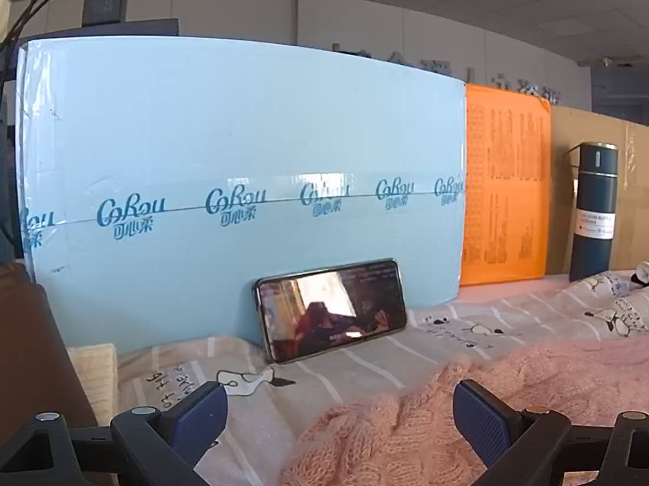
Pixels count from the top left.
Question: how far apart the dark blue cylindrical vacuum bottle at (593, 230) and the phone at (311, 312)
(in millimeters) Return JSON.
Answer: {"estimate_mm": 464}

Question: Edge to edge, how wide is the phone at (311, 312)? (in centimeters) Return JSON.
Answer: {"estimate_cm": 7.3}

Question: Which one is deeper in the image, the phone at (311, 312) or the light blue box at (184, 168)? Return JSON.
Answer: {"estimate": "phone"}

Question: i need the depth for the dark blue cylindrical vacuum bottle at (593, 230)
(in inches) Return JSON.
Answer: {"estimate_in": 23.1}

